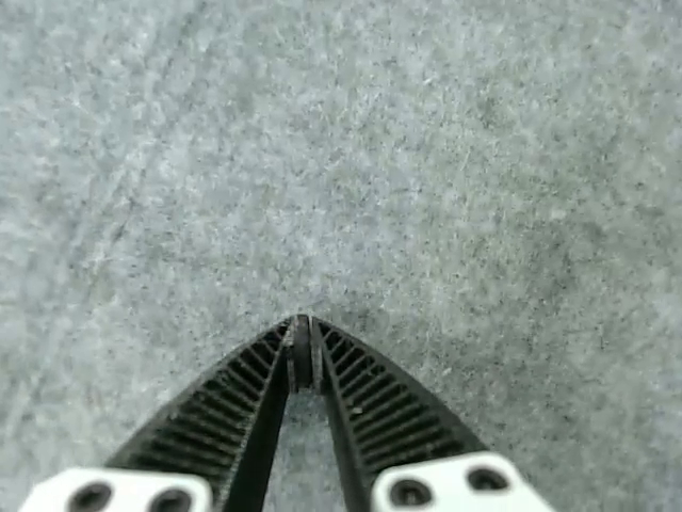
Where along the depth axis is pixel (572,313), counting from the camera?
About 6.1 inches
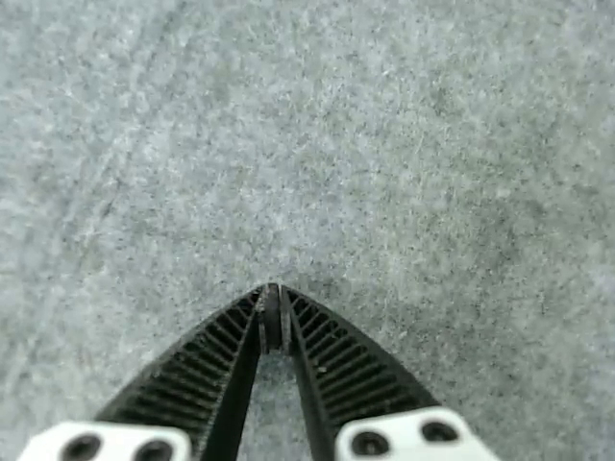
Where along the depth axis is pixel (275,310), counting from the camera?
About 4.8 inches
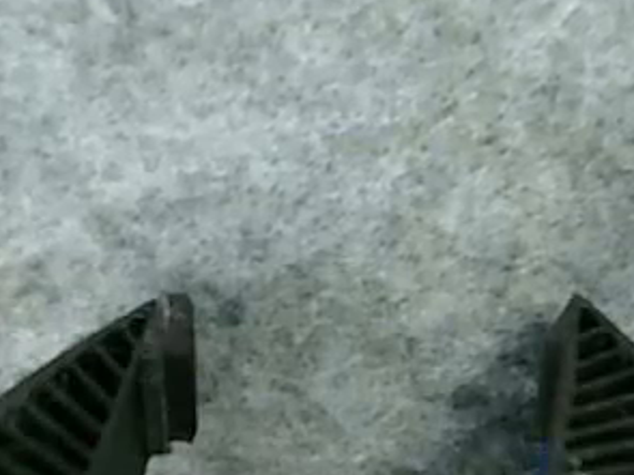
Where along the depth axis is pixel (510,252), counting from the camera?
About 4.9 inches
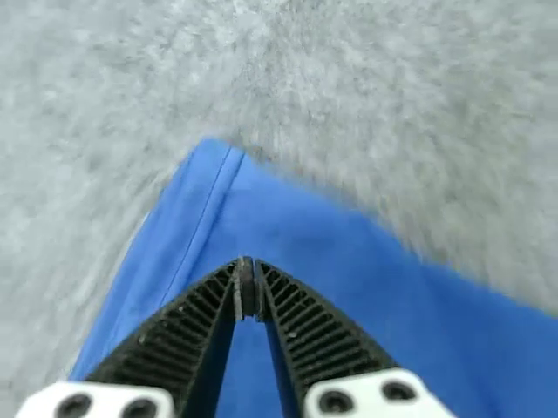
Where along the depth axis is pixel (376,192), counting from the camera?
About 7.1 inches
